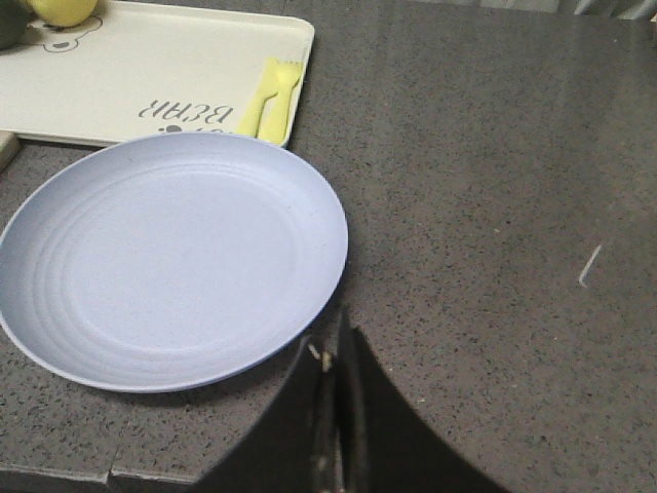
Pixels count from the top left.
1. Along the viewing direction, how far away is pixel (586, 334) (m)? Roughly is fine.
Its depth is about 0.33 meters.
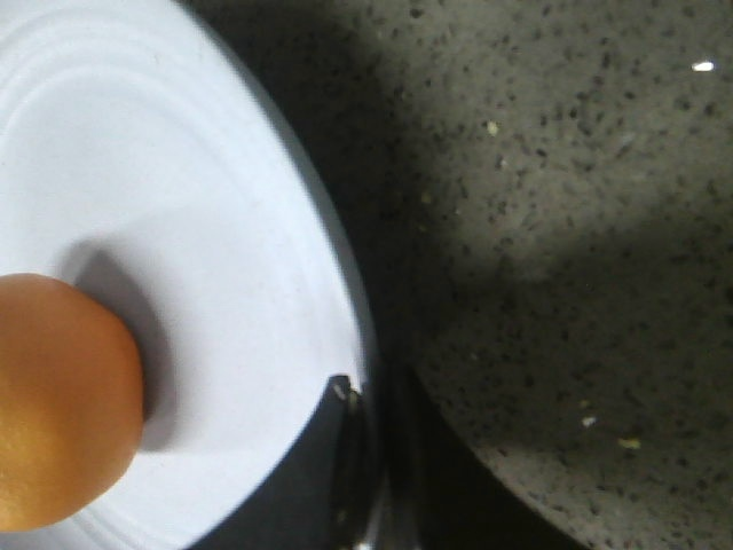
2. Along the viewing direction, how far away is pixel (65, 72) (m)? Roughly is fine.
Its depth is about 0.16 meters.
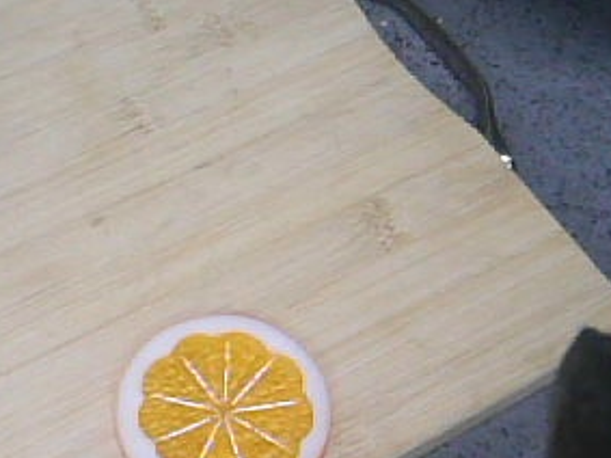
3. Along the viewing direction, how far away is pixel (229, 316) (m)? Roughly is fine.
Its depth is about 0.30 meters.
